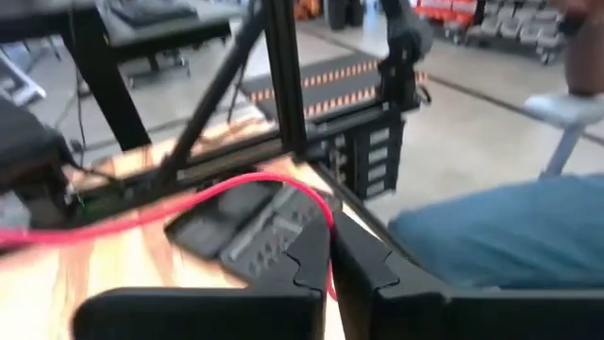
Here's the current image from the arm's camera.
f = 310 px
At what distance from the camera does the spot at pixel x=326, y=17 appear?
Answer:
Estimated at 450.3 cm.
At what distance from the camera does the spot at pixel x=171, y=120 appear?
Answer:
Estimated at 237.0 cm.
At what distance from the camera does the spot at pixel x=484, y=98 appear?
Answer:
Estimated at 226.7 cm.
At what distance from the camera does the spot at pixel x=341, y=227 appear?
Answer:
Estimated at 9.1 cm.
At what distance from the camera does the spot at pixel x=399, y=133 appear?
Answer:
Estimated at 61.3 cm.
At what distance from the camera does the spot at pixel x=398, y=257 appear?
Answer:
Estimated at 7.1 cm.
